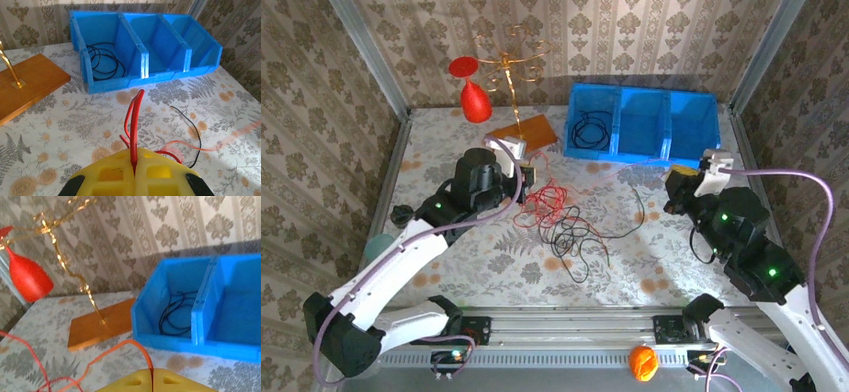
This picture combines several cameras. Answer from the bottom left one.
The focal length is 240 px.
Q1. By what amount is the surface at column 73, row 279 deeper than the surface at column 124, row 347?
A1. approx. 28.0 centimeters

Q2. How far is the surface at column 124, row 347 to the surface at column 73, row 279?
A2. approx. 38.9 centimeters

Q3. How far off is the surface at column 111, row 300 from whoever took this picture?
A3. approx. 80.0 centimeters

